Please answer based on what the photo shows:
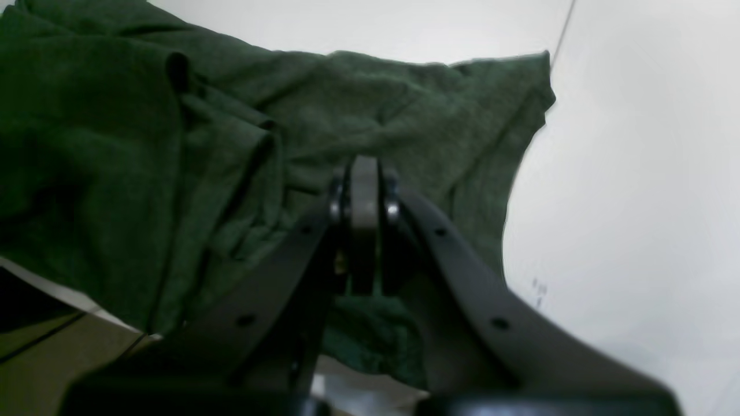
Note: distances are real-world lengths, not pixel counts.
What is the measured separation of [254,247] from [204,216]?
3.8 centimetres

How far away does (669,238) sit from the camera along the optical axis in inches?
7.34

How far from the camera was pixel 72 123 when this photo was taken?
21.5cm

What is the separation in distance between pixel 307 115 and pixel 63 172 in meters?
0.176

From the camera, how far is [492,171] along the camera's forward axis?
0.195 m

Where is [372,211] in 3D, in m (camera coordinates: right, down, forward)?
(0.000, 0.001, 0.090)

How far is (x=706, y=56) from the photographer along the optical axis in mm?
177

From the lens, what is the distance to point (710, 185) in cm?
18.2

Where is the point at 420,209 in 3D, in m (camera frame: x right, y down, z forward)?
(0.014, 0.000, 0.089)

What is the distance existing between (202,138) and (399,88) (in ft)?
0.434

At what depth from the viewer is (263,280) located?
2.62 inches

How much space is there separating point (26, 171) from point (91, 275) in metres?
0.085

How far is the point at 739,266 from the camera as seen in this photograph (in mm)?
183

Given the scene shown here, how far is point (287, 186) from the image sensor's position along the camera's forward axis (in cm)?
20.7

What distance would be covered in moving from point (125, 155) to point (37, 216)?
3.47 inches

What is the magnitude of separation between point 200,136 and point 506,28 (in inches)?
8.02

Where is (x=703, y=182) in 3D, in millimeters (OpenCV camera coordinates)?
(195, -15, 182)

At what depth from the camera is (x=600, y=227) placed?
0.190 m
